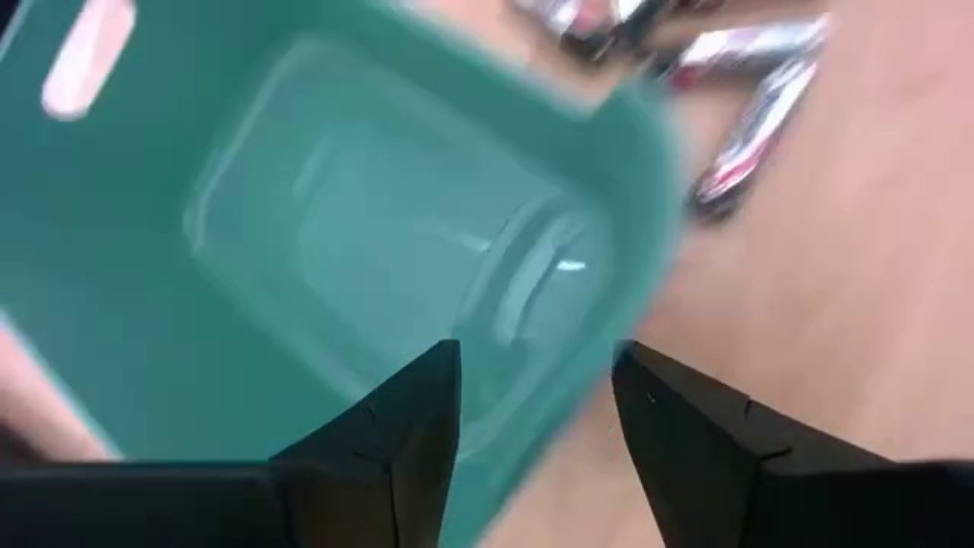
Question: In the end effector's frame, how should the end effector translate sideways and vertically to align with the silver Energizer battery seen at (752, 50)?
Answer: Right by 0.078 m, up by 0.072 m.

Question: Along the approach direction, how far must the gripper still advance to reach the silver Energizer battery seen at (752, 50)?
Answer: 0.086 m.

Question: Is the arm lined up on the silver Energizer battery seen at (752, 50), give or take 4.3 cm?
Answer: No.

